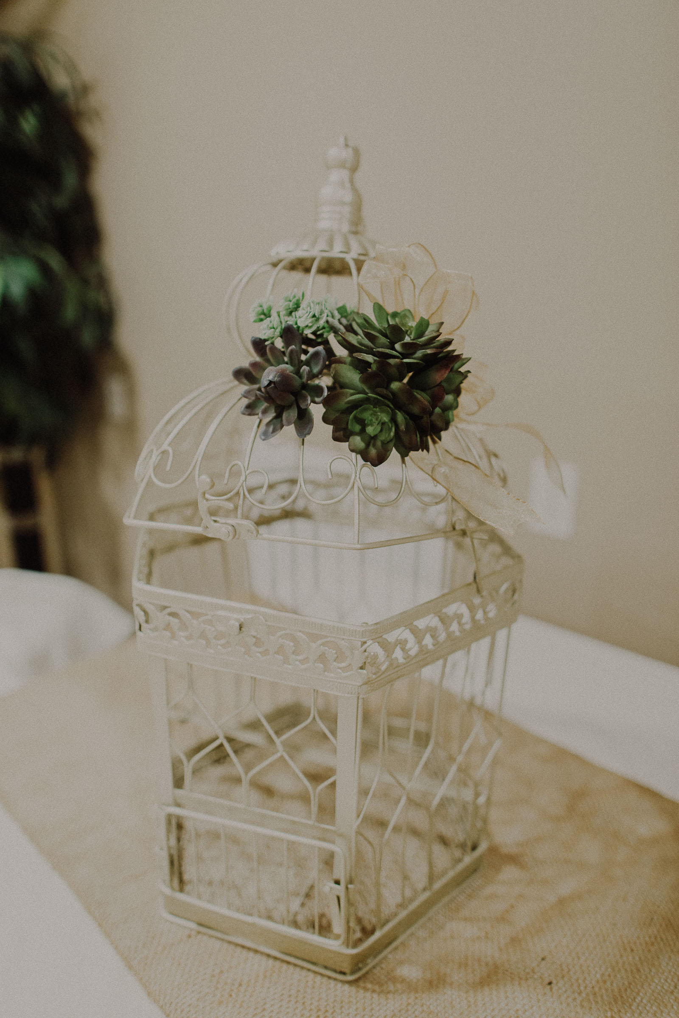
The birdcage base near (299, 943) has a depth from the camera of 35 cm.
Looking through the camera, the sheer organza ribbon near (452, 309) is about 33 cm away.
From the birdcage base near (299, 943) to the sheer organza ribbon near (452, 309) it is 30 cm.
